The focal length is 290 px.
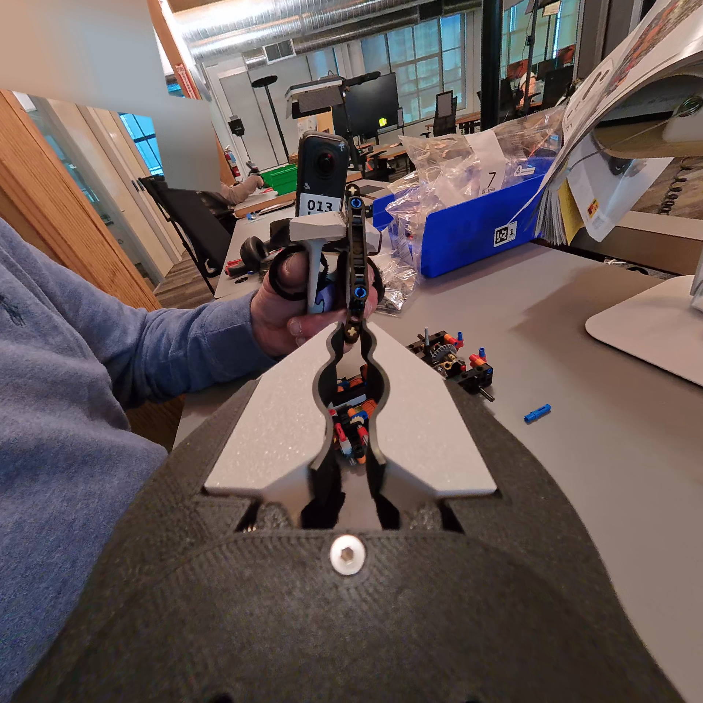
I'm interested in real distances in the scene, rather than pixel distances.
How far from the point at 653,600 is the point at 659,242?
46.4 cm

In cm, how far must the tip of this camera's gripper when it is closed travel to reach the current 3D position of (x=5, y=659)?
21.1

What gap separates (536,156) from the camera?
0.444 metres

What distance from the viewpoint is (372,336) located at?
0.116 meters

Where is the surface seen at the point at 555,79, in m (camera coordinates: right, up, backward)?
(1.767, 2.358, -2.558)

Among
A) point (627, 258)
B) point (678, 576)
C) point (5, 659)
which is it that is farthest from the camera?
point (627, 258)

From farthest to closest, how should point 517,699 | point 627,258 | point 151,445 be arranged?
point 627,258
point 151,445
point 517,699

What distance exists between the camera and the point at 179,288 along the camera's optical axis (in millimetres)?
3591

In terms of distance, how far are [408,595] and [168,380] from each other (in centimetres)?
40.9

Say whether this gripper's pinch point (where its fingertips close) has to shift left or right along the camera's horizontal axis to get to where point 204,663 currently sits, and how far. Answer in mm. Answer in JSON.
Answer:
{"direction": "left", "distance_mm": 20}

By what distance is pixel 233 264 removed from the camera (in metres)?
0.770

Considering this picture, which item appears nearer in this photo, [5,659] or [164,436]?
[5,659]

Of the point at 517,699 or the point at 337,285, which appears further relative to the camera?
the point at 337,285

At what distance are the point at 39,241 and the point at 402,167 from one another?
5153 mm

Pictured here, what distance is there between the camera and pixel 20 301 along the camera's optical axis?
222 millimetres

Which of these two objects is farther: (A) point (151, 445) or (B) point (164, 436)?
(B) point (164, 436)

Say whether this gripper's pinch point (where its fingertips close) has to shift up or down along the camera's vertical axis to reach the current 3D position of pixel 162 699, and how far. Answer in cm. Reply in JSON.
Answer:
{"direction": "down", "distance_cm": 5.7}

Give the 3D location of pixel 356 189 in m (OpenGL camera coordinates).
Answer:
(0.003, 0.084, -0.152)

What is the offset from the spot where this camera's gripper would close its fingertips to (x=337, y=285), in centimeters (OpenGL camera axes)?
(-1.3, 4.1, -9.7)

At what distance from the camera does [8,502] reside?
0.154 m

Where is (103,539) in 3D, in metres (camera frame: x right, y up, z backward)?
(-0.158, -0.120, -0.188)

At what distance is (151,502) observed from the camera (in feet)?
0.198

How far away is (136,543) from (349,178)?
1.919 m

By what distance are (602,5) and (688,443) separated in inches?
30.49

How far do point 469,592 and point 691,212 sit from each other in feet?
10.295

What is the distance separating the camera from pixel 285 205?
1.558m

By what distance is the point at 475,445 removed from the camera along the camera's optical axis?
0.073 meters
